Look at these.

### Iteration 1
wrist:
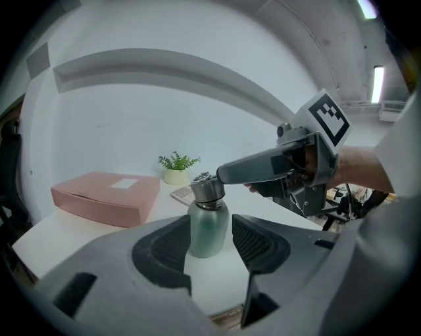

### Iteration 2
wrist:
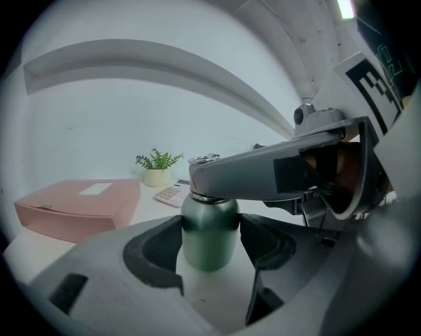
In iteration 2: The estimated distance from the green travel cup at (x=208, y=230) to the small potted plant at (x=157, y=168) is 43.7cm.
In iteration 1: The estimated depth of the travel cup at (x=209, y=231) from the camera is 13.0cm.
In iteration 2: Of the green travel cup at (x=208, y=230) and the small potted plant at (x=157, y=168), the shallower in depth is the green travel cup.
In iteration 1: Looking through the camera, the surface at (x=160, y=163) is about 48.4cm away.
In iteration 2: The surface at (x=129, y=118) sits 39.5cm from the camera.
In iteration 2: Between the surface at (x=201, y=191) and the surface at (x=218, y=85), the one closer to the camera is the surface at (x=201, y=191).
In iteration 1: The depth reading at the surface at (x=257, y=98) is 69.4cm.
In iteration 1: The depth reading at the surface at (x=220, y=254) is 15.5cm.
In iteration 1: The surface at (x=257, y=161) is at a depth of 9.7cm.
